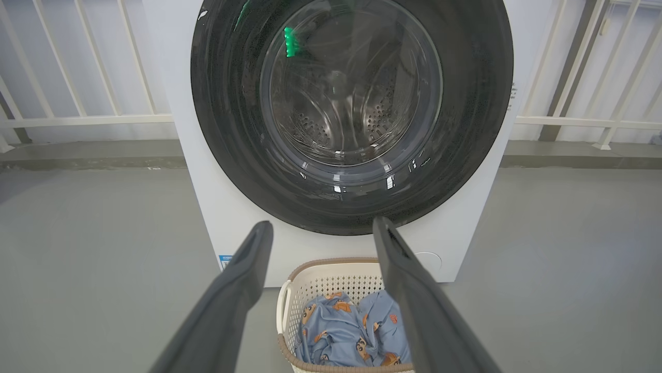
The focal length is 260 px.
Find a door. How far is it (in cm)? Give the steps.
Position in the image: (465, 130)
Edge pixels: (197, 117), (503, 117)
Apparent span = 503 - 197 = 306 px
Real span ~ 48.0 cm
Distance = focal length * real span / apparent span = 260 * 48.0 / 306 = 40.8 cm
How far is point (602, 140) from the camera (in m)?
1.356
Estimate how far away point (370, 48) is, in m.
0.411
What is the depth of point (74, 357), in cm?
49.0
